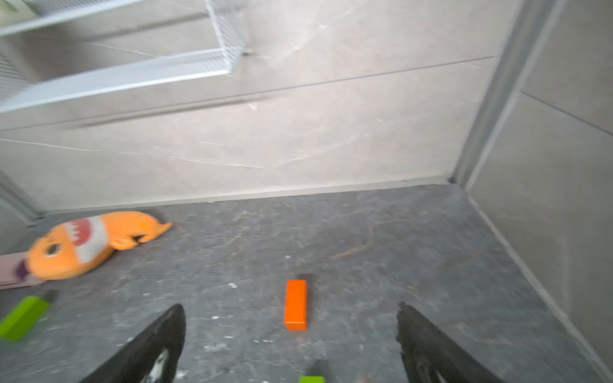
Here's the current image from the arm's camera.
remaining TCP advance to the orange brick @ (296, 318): 13 cm
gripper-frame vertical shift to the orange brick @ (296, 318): down 19 cm
